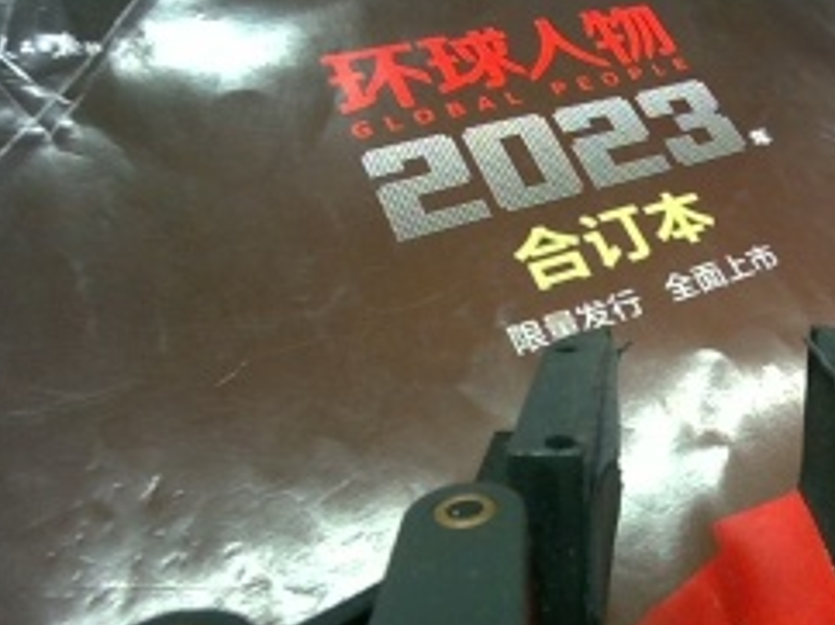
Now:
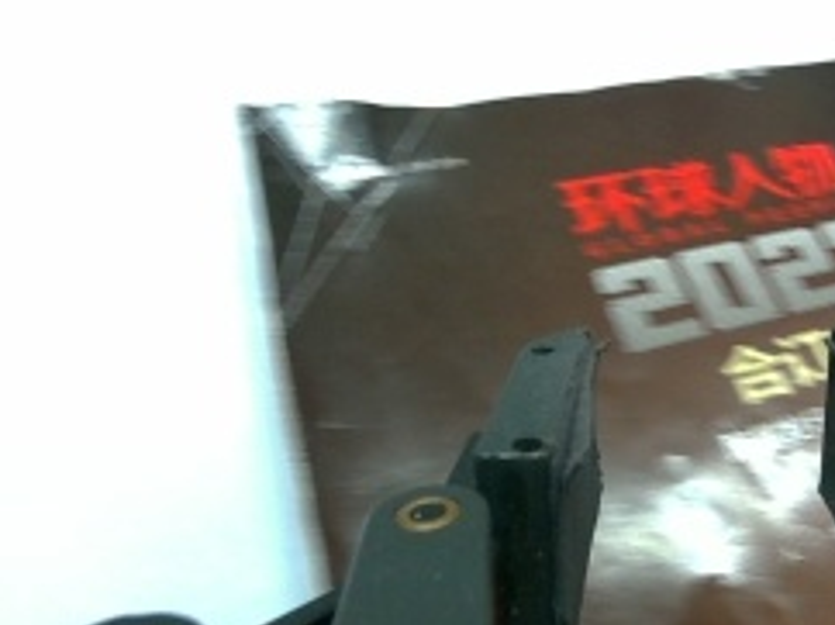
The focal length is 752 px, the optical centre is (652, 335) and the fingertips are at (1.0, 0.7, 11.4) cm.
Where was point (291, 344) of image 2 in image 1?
out of view
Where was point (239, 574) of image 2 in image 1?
out of view
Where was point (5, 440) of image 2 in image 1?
out of view
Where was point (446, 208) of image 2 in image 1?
[175, 89]
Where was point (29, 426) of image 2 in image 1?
out of view
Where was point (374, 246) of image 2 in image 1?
[70, 133]
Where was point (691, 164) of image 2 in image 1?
[484, 31]
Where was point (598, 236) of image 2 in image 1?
[368, 114]
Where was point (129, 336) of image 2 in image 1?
out of view
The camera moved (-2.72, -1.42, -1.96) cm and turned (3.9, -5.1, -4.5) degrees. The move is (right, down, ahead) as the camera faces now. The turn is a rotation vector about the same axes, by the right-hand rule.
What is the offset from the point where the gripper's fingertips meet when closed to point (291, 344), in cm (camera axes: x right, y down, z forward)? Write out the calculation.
Match in image 1: out of view, so can't triangulate
Depth by eye ≈ 14.2 cm
Right of the camera = (x − centre x) × depth / focal length = (291 − 652) × 14.2 / 752 = -6.8 cm
Down from the camera = (y − centre y) × depth / focal length = (344 − 335) × 14.2 / 752 = 0.2 cm
Offset = (right, down, depth) − fingertips = (-6.8, 0.2, 14.2) − (1.0, 0.7, 11.4) = (-7.8, -0.5, 2.8) cm
If I closed now, would that point be between the fingertips? no
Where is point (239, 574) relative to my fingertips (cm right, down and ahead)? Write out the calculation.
Match in image 1: out of view, so can't triangulate
Depth by eye ≈ 12.5 cm
Right of the camera = (x − centre x) × depth / focal length = (239 − 652) × 12.5 / 752 = -6.9 cm
Down from the camera = (y − centre y) × depth / focal length = (574 − 335) × 12.5 / 752 = 4.0 cm
Offset = (right, down, depth) − fingertips = (-6.9, 4.0, 12.5) − (1.0, 0.7, 11.4) = (-7.9, 3.3, 1.1) cm
If I closed now, would that point be between the fingertips? no
